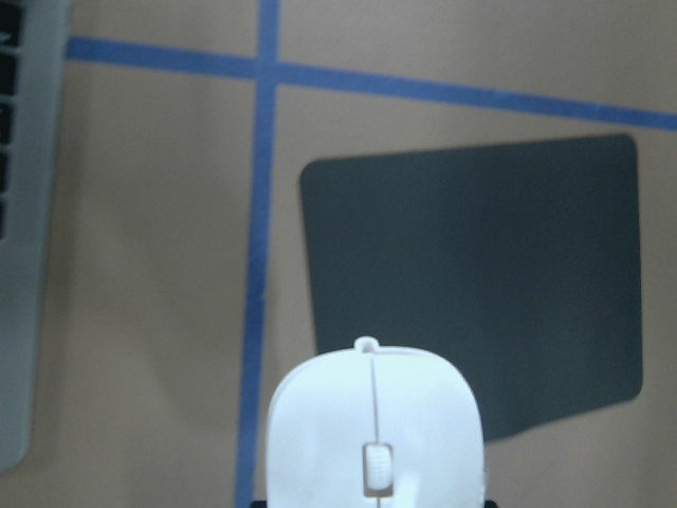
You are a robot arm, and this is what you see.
1. Check: point (86, 176) nearer than 400 millimeters to camera? Reply YES or NO.
YES.
2. What's the depth of point (455, 302) in this frame? I need it in millimetres. A rough figure will do. Just the number.
269
3. In terms of depth, which comes first from the camera: point (651, 119) or point (40, 365)?
point (40, 365)
4. i need the depth for point (276, 439)
I need it in millimetres. A rough figure will do. Just the number.
122
5. what's the gap in depth from point (140, 489) to point (516, 123)
I need it in millimetres. A rough figure will do. Just the number.
41
